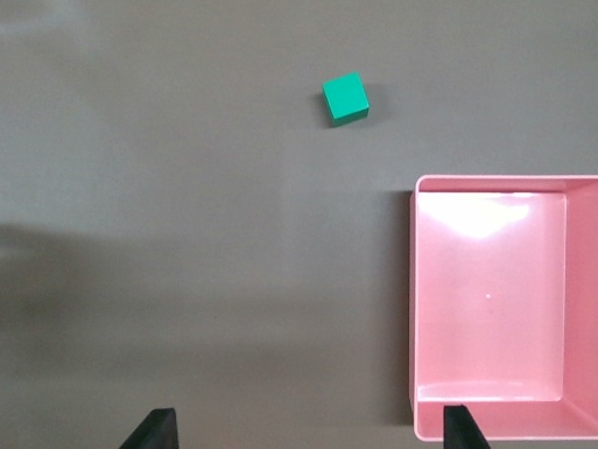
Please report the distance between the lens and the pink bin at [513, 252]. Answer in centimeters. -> 63.1 cm, roughly.
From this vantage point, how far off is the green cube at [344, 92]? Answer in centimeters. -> Roughly 57.7 cm.
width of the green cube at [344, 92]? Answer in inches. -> Looks like 1.9 in.
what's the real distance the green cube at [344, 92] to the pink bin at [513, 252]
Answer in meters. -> It comes to 0.318 m.
